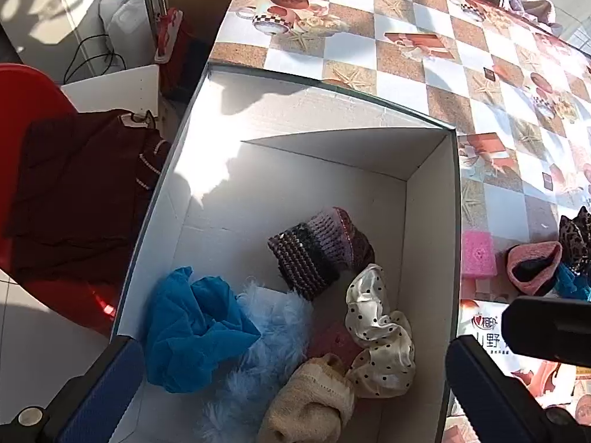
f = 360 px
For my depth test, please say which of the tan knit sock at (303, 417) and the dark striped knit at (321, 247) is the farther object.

The dark striped knit

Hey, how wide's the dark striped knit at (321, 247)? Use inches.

Approx. 2.7 in

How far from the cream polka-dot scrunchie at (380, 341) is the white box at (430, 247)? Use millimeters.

Approx. 90 mm

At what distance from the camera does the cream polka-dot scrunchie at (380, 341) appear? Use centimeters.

Approx. 23.5 cm

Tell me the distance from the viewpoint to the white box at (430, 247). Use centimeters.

Approx. 27.5 cm

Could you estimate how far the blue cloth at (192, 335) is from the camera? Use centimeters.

Approx. 21.0 cm

